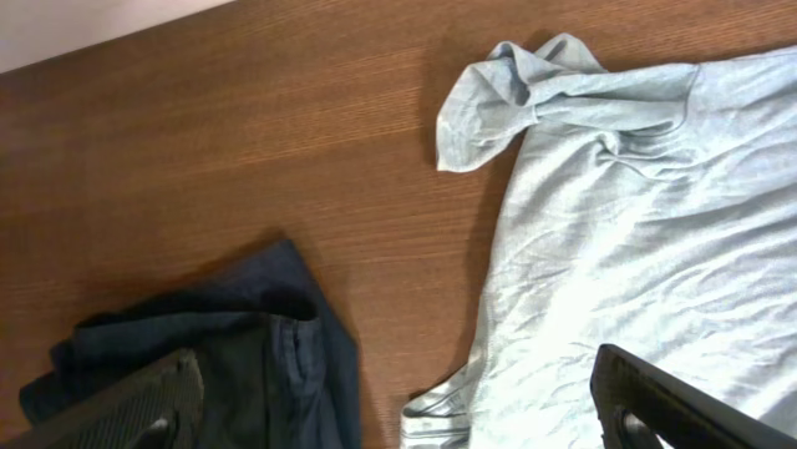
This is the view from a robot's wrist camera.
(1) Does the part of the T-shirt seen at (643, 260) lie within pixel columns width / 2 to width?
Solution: Yes.
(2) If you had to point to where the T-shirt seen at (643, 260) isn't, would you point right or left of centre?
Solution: Left.
